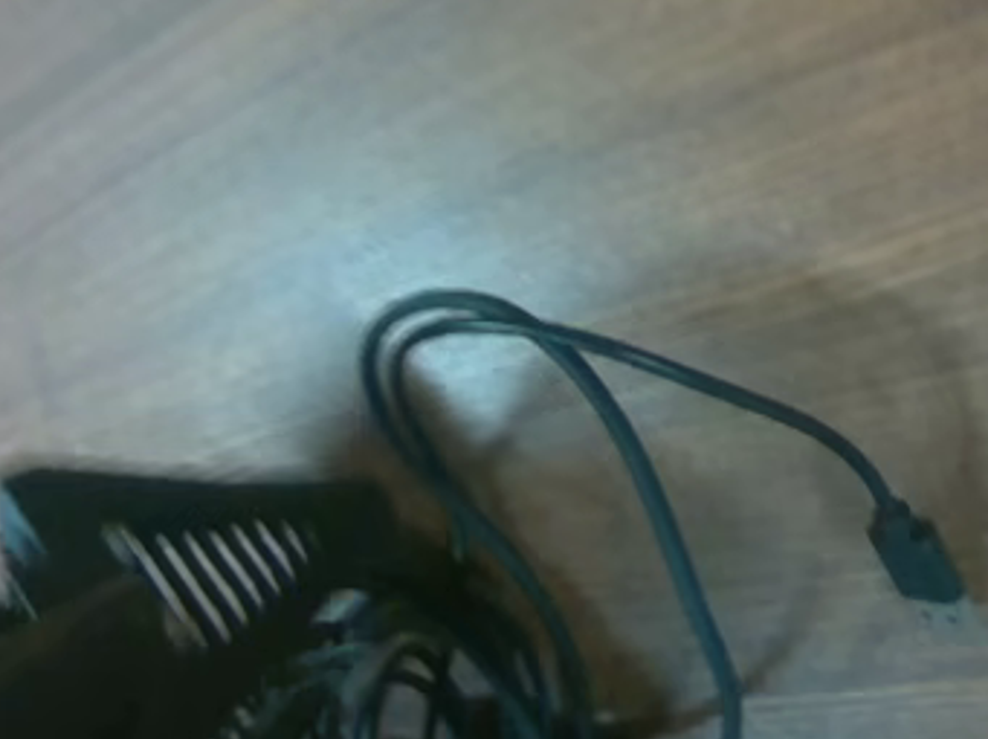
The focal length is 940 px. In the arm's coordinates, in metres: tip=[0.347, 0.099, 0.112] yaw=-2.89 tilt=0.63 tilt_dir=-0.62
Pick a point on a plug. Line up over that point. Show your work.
Plug: pixel (905, 537)
Going straight down, the gripper lands at: (863, 468)
Offset right in the picture ≈ 0.012 m
Offset up in the picture ≈ -0.011 m
Picture right, in the arm's axes = (cos(yaw), sin(yaw)) = (cos(-2.89), sin(-2.89)) = (-0.969, -0.249)
Picture up, in the arm's axes = (-sin(yaw), cos(yaw)) = (0.249, -0.969)
Move = offset right × picture right + offset up × picture up = 0.012 × (-0.969, -0.249) + (-0.011) × (0.249, -0.969) = (-0.014, 0.008) m
Target = tip + move = (0.347, 0.099) + (-0.014, 0.008) = (0.333, 0.107) m
Distance to move = √((-0.014)² + 0.008²) = 0.016 m
Lined up before the move (within 0.02 m)? 0.016 < 0.02, so yes
